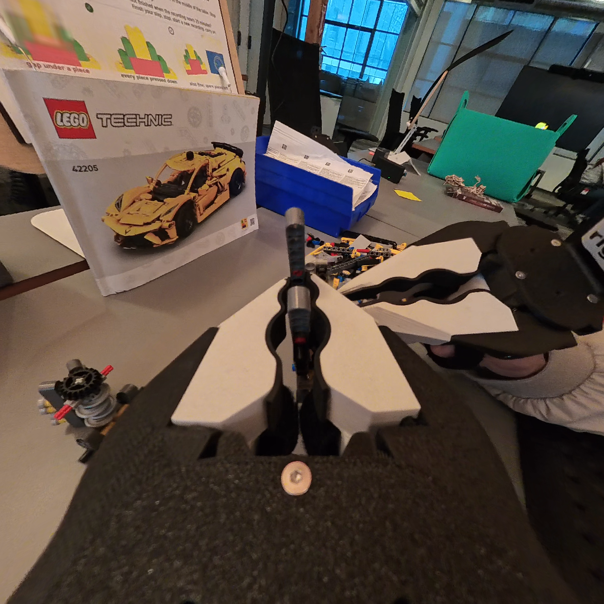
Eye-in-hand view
For this image, determine the depth of the spot at pixel (50, 133). Roughly 19.3 cm from the viewpoint.
Say whether the spot at pixel (284, 60) is located less than 74 cm from the camera that shot this. True or false? False.
In this picture, how far from the camera is the spot at pixel (249, 195)? 42.6 cm from the camera.
Please estimate how far the spot at pixel (249, 195) lies from the spot at pixel (284, 60). It comes to 113.5 cm.
i need the depth for the spot at pixel (441, 11) 484.7 cm.
Is it the spot at pixel (34, 308) or the spot at pixel (439, 2) that's closer to the camera? Looks like the spot at pixel (34, 308).
Need depth of the spot at pixel (94, 204) from the camera. About 23.4 cm.
